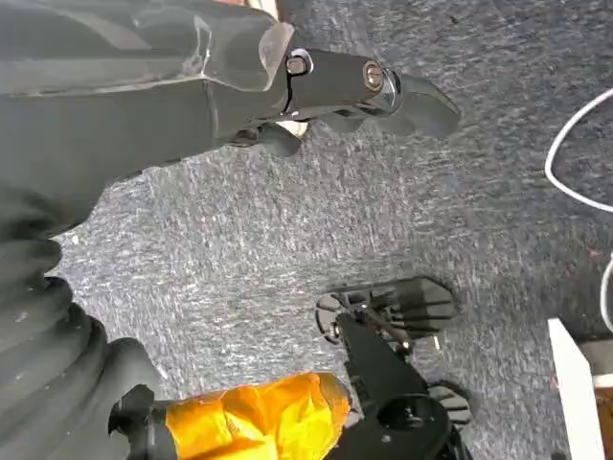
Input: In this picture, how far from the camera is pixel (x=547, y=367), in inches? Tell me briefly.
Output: From the lens, pixel (x=547, y=367) is about 23.8 inches away.
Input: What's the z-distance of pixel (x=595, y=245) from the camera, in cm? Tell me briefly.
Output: The range from the camera to pixel (x=595, y=245) is 55.0 centimeters.
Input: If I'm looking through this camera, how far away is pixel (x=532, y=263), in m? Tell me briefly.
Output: The estimated depth of pixel (x=532, y=263) from the camera is 0.586 meters.
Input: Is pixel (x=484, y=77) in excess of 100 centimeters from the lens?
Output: nope
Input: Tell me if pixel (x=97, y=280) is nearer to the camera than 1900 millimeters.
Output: yep
